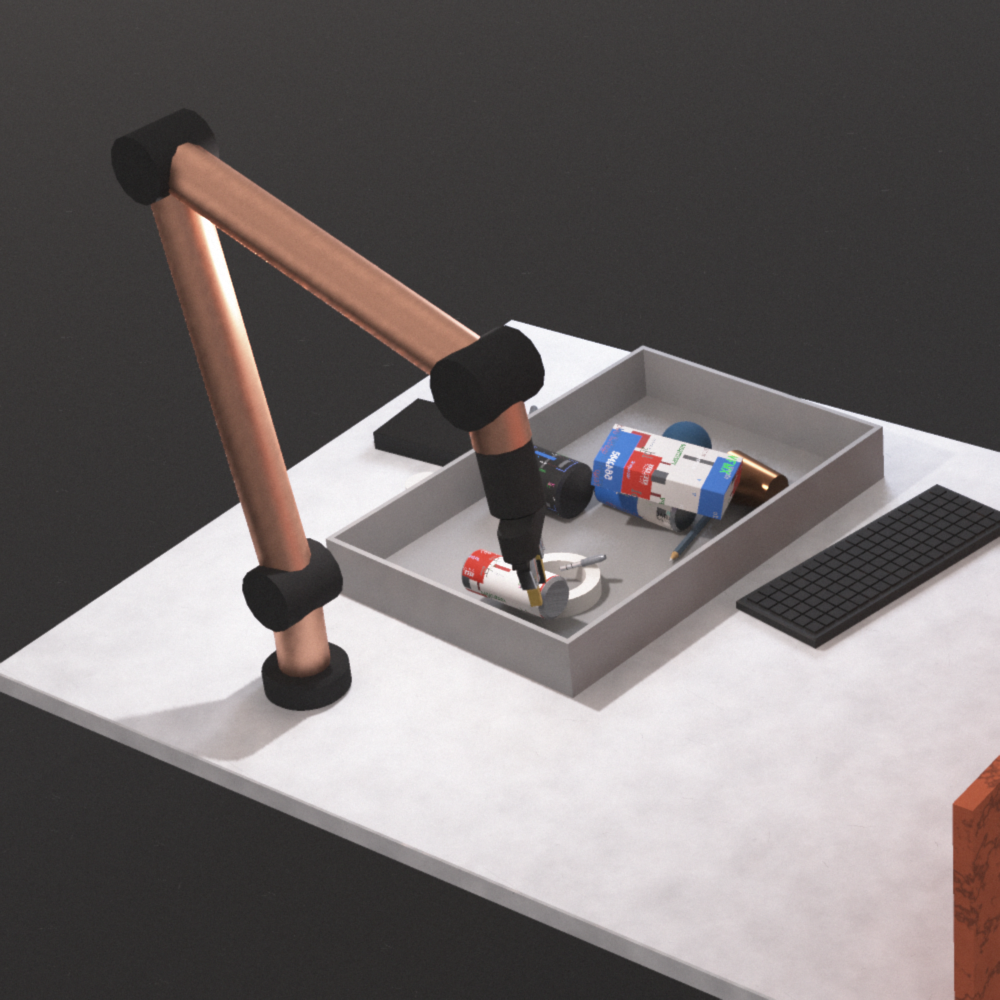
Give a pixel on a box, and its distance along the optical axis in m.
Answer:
(667, 471), 3.347 m

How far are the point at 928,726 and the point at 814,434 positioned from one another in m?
0.62

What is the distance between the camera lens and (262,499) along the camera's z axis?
3.05 m

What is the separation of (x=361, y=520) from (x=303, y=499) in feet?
0.74

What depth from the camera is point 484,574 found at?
10.674 feet

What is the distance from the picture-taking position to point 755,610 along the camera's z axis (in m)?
3.23

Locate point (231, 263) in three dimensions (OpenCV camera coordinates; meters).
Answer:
(-0.557, -0.491, 5.660)

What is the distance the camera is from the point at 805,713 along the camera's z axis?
10.049 feet

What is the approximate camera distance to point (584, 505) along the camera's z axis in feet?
11.38

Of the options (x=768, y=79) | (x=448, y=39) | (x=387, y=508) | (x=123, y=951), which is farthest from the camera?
(x=448, y=39)

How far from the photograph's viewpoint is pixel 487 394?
2666 mm

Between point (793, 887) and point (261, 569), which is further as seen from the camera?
point (261, 569)

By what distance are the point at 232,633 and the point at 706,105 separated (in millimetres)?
3119

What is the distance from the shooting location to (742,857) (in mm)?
2853

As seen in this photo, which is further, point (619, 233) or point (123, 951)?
point (619, 233)

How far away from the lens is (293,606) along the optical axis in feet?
10.11

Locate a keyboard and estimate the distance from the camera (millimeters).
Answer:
(873, 566), 3279 millimeters

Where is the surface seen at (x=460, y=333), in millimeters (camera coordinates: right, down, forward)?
(-39, -166, 2718)

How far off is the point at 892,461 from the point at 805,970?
99.6cm
